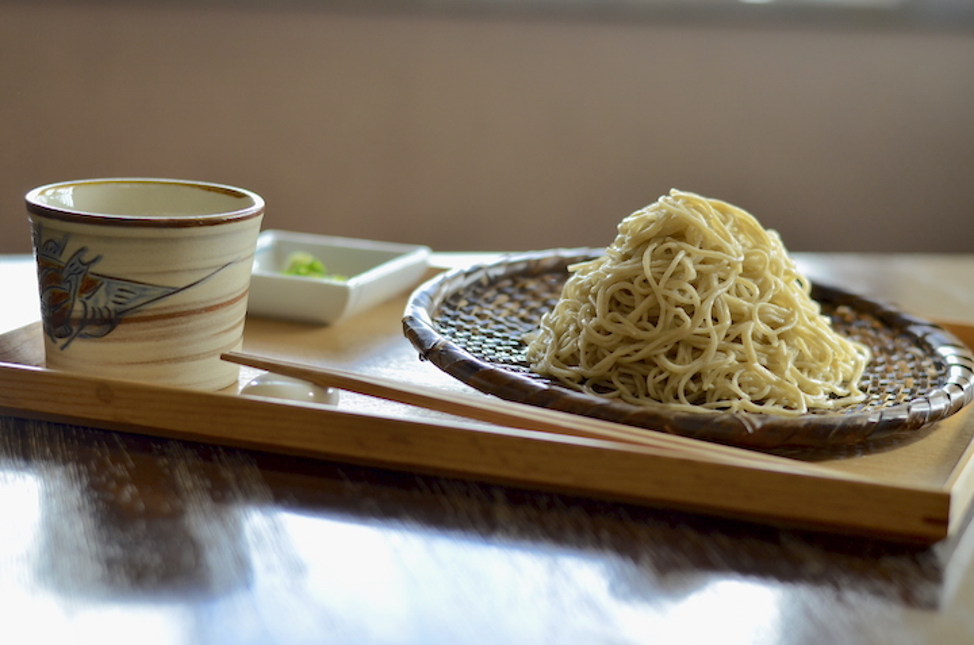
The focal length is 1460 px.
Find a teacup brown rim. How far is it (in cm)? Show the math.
Location: (146, 221)
Edges: (27, 204), (263, 207)
Size in pixels = sqrt((263 - 27)^2 + (207 - 204)^2) = 236 px
True size ≈ 8.3 cm
Distance = focal length * true size / size in pixels = 1460 * 8.3 / 236 = 51.3 cm
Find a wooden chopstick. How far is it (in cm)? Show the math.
Location: (520, 417)
Edges: (222, 357), (844, 476)
Size in pixels = sqrt((844 - 222)^2 + (476 - 357)^2) = 633 px
True size ≈ 21.2 cm
Distance = focal length * true size / size in pixels = 1460 * 21.2 / 633 = 48.9 cm
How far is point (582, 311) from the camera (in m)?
0.61
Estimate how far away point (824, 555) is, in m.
0.45
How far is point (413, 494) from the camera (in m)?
0.48
